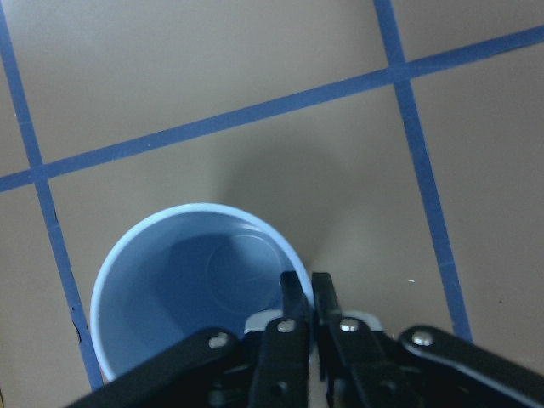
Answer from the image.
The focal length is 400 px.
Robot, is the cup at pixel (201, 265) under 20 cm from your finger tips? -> Yes.
